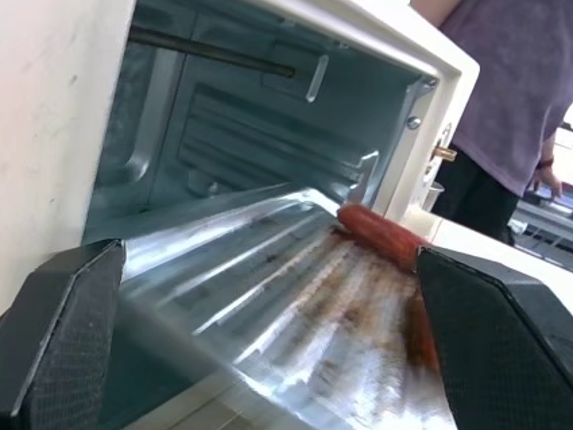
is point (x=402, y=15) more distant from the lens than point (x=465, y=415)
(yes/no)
Yes
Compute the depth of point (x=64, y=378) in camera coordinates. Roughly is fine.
Approximately 67 mm
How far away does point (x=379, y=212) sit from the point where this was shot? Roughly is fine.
Approximately 381 mm
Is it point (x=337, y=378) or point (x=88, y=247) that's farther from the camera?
Point (x=337, y=378)
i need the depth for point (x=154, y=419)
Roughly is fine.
Approximately 222 mm
